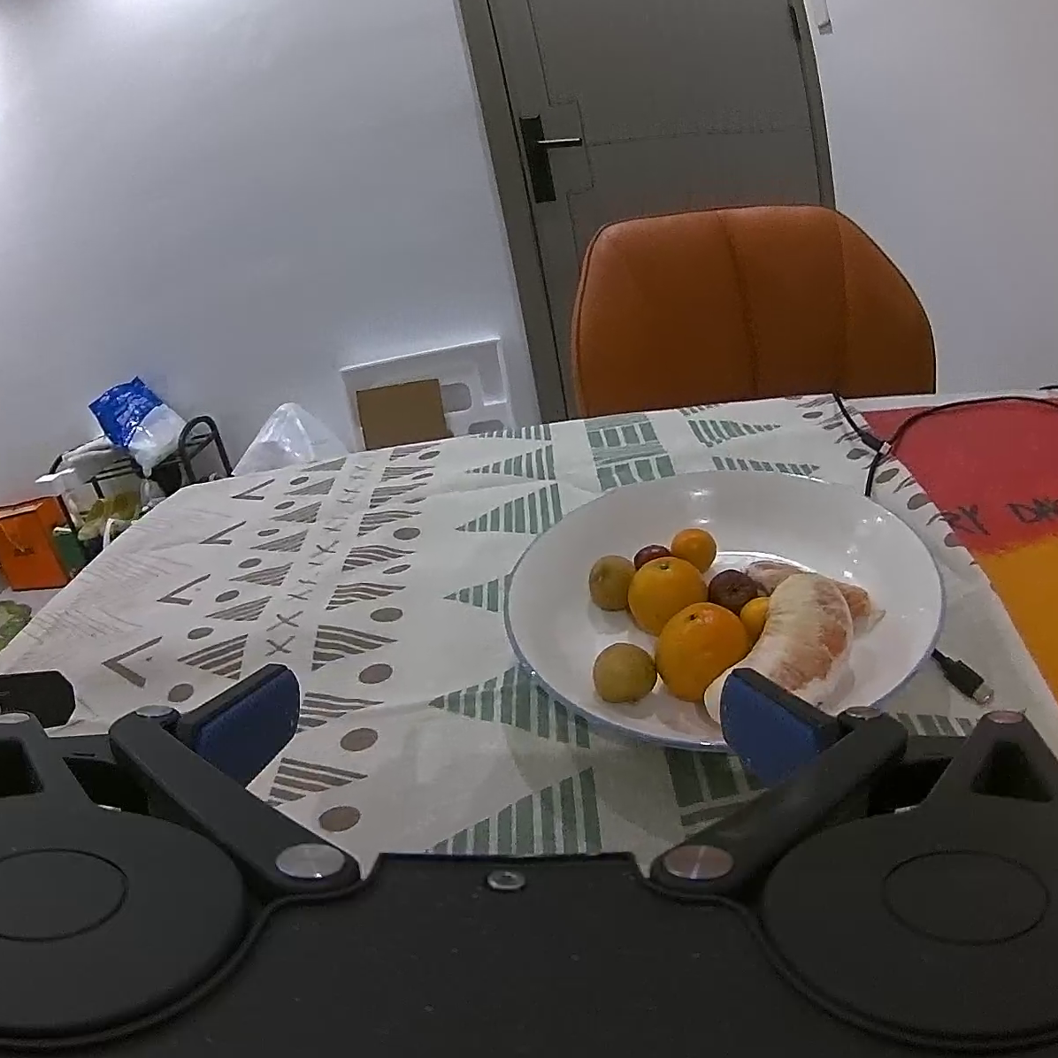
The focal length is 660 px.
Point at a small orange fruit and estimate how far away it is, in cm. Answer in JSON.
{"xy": [706, 638], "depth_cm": 25.8}
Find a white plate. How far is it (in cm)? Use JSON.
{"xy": [819, 525], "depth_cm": 32.9}
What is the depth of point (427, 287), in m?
1.70
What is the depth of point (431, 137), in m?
1.50
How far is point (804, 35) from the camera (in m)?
1.25
